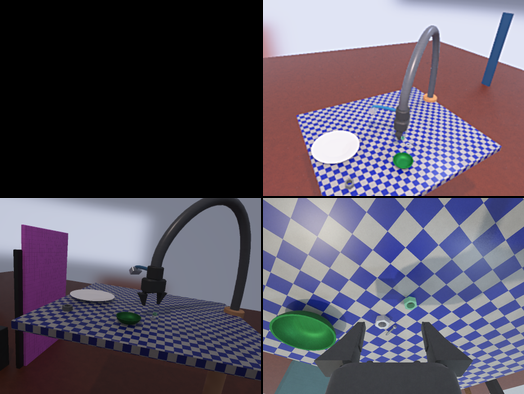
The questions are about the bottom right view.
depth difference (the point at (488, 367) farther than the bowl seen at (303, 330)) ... 11.9 cm.
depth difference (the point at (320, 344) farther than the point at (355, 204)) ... 10.6 cm.
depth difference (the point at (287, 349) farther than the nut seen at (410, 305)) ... 6.8 cm.
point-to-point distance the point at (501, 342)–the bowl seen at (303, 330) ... 35.3 cm.
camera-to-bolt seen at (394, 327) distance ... 22.0 cm.
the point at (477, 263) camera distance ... 15.8 cm.
